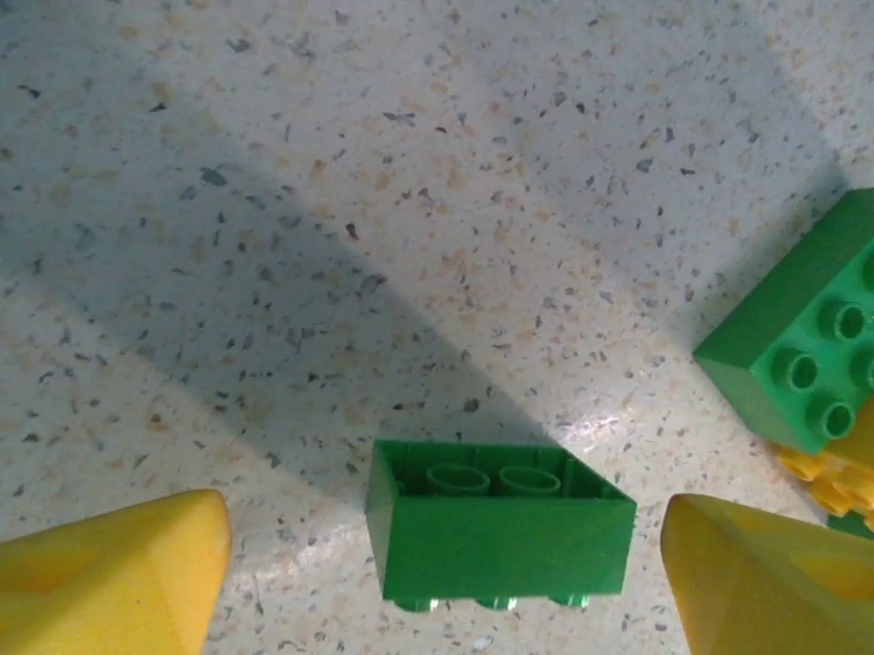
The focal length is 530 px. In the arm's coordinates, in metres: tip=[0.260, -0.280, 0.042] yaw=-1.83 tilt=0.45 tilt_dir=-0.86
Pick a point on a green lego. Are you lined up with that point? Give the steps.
Green lego: pixel (489, 524)
Where the gripper would land: (443, 521)
Error right in the picture ≈ 0.009 m
Error up in the picture ≈ -0.002 m
Picture right, in the arm's axes = (cos(yaw), sin(yaw)) = (cos(-1.83), sin(-1.83)) = (-0.256, -0.967)
Picture up, in the arm's axes = (-sin(yaw), cos(yaw)) = (0.967, -0.256)
Move = error right × picture right + error up × picture up = 0.009 × (-0.256, -0.967) + (-0.002) × (0.967, -0.256) = (-0.004, -0.008) m
New position = tip + move = (0.260, -0.280) + (-0.004, -0.008) = (0.256, -0.288) m
Length of the move = √((-0.004)² + (-0.008)²) = 0.009 m
Lined up (within 0.02 m)? 0.009 < 0.02, so yes
